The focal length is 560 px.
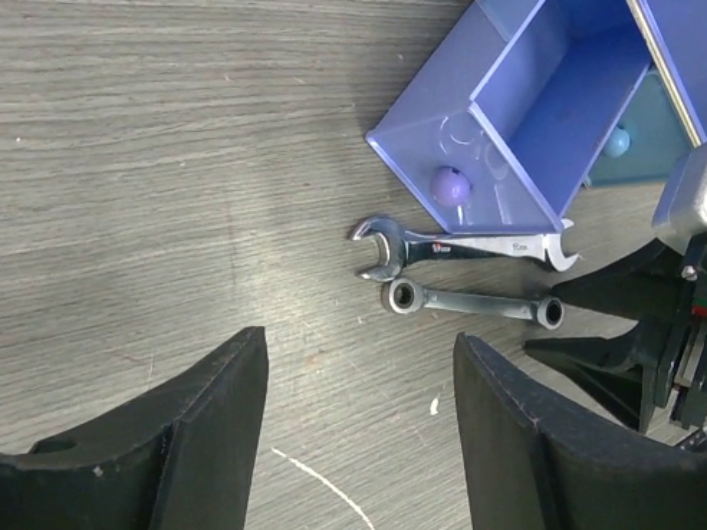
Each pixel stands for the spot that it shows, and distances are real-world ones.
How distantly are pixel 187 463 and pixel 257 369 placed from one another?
5.1cm

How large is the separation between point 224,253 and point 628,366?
0.607ft

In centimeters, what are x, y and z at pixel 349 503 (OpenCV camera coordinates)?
(-0.2, 12.0, 28.1)

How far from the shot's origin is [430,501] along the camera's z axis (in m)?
0.310

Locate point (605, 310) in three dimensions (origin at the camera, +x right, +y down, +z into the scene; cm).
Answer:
(15.1, 2.8, 33.3)

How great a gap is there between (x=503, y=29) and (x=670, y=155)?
5.51 inches

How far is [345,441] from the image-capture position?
0.279 meters

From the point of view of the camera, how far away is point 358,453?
0.283 meters

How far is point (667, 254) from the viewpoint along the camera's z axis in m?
0.266

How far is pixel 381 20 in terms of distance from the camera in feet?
0.934

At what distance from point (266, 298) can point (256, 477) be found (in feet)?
0.267

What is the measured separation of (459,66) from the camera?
0.253m

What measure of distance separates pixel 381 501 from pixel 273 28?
0.781 ft

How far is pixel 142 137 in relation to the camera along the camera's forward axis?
0.738 ft

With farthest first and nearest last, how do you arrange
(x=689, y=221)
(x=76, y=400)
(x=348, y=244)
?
(x=348, y=244), (x=76, y=400), (x=689, y=221)

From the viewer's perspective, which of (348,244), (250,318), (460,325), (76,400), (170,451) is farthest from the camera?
(460,325)

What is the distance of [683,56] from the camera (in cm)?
26.9

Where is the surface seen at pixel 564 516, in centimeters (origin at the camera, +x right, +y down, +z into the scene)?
(2.4, 2.9, 6.4)

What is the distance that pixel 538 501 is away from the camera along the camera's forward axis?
2.88 inches

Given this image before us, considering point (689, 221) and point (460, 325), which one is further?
point (460, 325)

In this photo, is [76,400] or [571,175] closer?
[76,400]

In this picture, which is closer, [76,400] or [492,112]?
[76,400]

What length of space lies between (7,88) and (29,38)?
20mm
